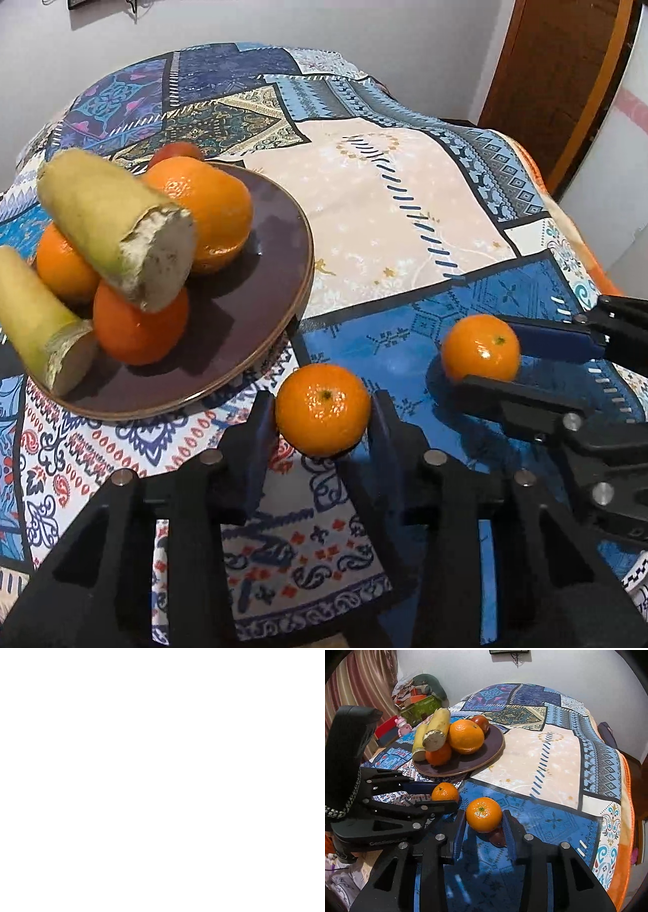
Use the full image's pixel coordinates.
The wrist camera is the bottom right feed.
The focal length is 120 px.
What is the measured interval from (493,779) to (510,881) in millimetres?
137

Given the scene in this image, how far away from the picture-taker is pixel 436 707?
1369 millimetres

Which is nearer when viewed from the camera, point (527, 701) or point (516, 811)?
point (516, 811)

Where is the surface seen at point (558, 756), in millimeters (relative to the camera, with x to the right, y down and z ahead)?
(122, -45, 172)

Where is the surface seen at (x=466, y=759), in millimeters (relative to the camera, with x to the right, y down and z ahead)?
(-30, -44, 223)

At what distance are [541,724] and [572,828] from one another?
0.308 metres

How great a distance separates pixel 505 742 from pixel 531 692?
414mm

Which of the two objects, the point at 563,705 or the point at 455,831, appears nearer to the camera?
the point at 455,831

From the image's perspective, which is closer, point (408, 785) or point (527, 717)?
point (408, 785)

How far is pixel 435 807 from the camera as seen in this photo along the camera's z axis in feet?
0.414

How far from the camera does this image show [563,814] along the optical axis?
12.7cm

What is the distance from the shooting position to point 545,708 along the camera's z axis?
1.132 ft

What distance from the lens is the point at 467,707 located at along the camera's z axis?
484 mm

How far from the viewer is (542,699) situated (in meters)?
0.369

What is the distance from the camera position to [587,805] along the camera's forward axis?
120 mm

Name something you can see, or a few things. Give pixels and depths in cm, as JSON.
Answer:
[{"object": "dark date-like fruit", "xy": [496, 837], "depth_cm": 12.2}]

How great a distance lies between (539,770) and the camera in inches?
6.74

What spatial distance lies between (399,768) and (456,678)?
1.537 meters
